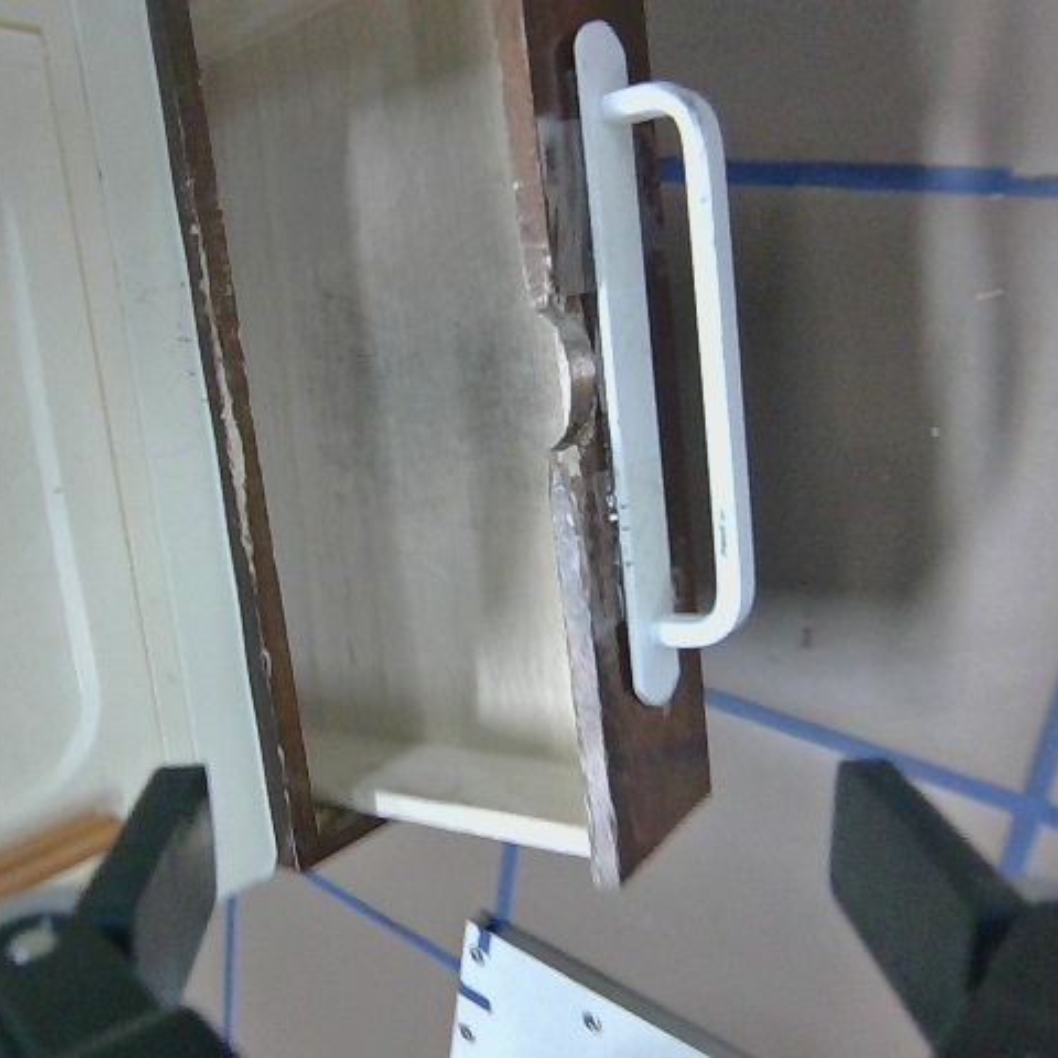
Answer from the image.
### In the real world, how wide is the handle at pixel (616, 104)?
3.9 centimetres

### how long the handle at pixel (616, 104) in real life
16.3 centimetres

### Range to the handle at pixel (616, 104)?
29.2 centimetres

